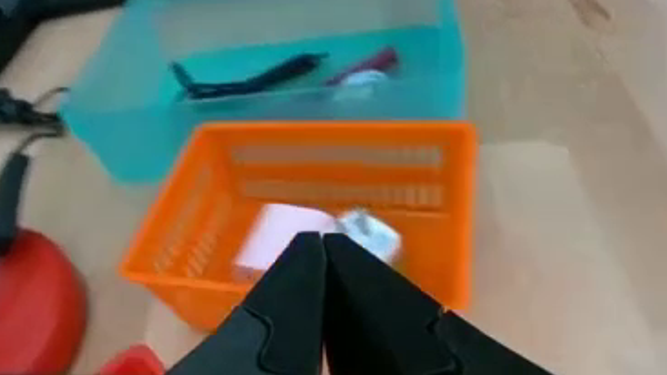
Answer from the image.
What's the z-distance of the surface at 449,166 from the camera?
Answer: Estimated at 0.310 m.
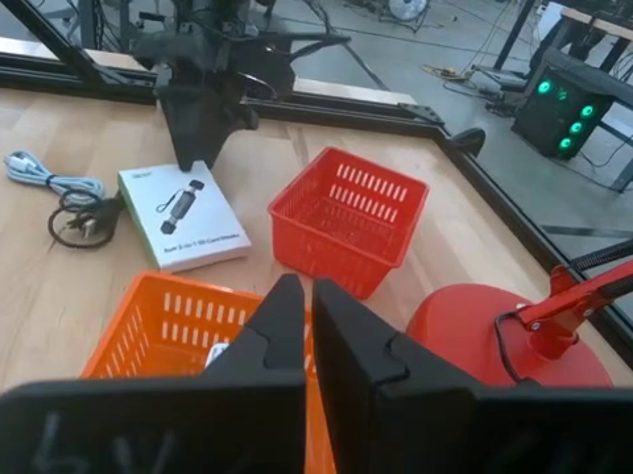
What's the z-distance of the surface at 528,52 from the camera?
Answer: Estimated at 4.376 m.
